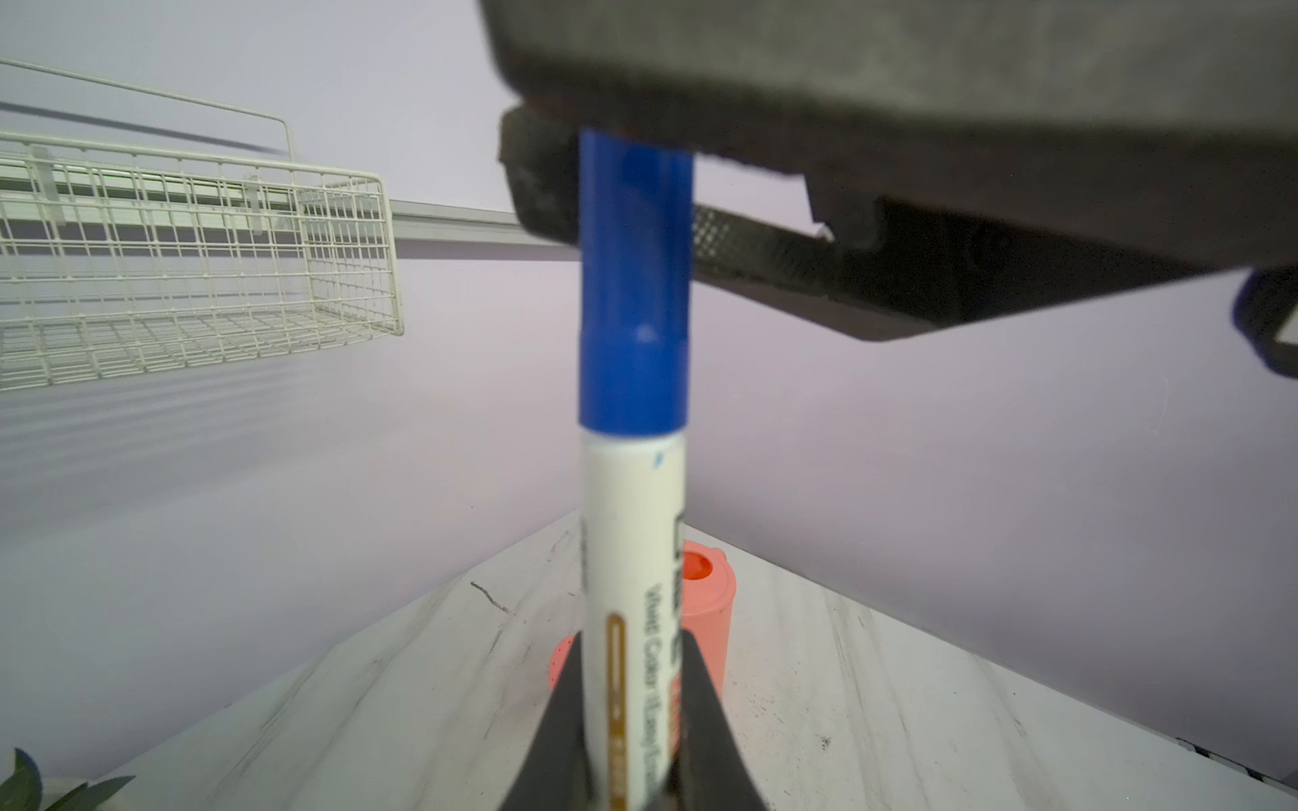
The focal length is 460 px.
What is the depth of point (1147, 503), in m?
0.412
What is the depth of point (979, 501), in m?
0.489
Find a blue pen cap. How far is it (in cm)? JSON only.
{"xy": [656, 381], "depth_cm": 5.2}
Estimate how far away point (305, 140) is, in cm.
35.6
